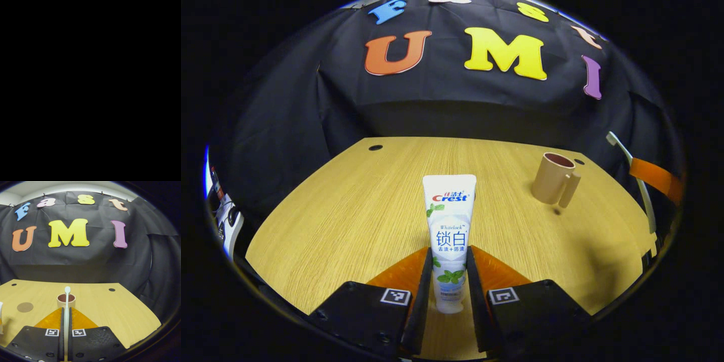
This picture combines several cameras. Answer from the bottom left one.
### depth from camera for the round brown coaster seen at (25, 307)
26.0 cm.

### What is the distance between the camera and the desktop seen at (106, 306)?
37.9 cm.

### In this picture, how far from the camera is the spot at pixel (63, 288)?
54.9 cm.

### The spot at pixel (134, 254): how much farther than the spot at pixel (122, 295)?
16.0 cm.

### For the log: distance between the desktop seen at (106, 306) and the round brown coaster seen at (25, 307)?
41.6 cm.

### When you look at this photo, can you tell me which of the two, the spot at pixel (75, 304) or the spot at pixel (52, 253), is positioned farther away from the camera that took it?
The spot at pixel (52, 253).

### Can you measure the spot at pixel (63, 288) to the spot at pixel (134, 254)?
71.0 cm.

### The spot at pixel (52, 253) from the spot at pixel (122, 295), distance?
65.2 cm.

